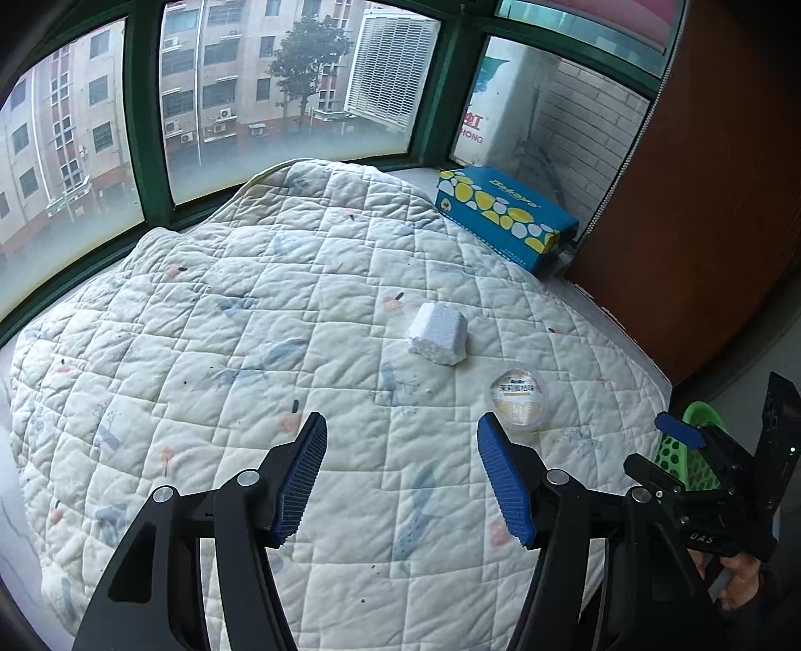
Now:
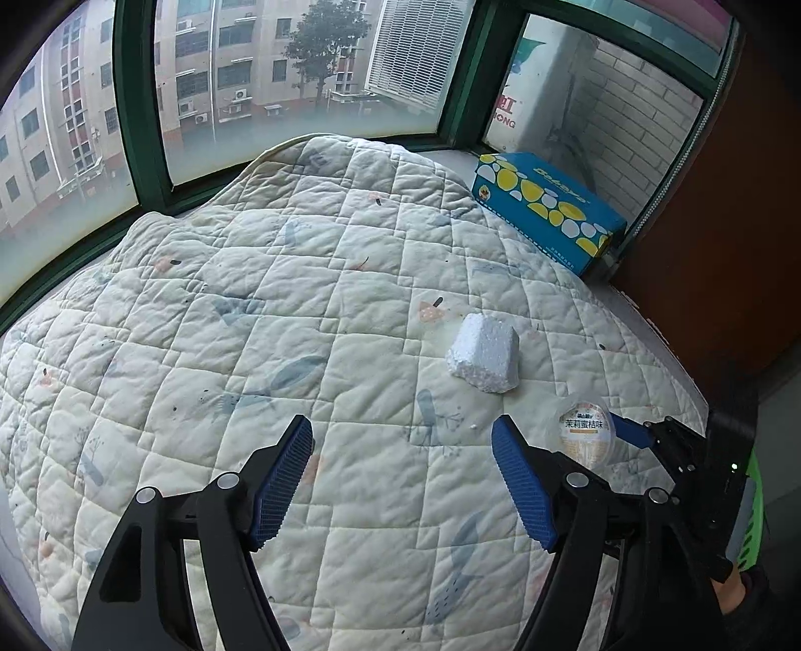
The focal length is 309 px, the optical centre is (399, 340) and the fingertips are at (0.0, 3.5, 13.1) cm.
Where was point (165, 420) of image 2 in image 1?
[176, 392]
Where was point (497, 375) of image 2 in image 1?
[444, 347]
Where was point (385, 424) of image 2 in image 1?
[355, 389]
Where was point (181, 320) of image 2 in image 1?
[189, 315]
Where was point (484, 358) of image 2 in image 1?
[433, 335]
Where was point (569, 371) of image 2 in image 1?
[517, 350]
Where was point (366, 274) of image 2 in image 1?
[340, 276]
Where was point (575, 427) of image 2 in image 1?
[509, 391]
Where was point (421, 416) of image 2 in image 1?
[384, 383]
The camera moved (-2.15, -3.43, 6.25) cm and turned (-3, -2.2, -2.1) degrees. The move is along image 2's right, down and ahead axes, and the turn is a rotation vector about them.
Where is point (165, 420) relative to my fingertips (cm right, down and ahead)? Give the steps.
In image 1: (176, 392)
Lens distortion: too large to triangulate
Depth by eye ≈ 18.8 cm
Right of the camera ≈ -18.7 cm
Down from the camera ≈ 6.4 cm
From the fingertips = (right, down, depth) - fingertips = (-18.7, 6.4, 18.8) - (0.0, 3.5, 13.1) = (-18.7, 2.9, 5.7) cm
Is that point where the fingertips would close? no
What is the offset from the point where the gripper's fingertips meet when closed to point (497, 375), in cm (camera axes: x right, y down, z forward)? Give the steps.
In image 1: (444, 347)
Lens distortion: small
With the camera's turn undone = (444, 347) rotated by (3, 2.2, 2.1) degrees = (456, 333)
Disparity in y = 333 - 375 = -42 px
Pixels from centre = 333 - 340 = -7 px
Depth = (focal length × move down - pixels from centre × move ahead) / disparity = (309 × (-3.43) - (-7) × 6.25) / (-42) = (-1059.87 - (-43.75)) / (-42) = -1016.12 / (-42) = 24.2 cm
Right of the camera ≈ 8.0 cm
Down from the camera ≈ 2.8 cm
From the fingertips = (right, down, depth) - fingertips = (8.0, 2.8, 24.2) - (0.0, 3.5, 13.1) = (8.0, -0.7, 11.1) cm
Is that point where the fingertips would close? no
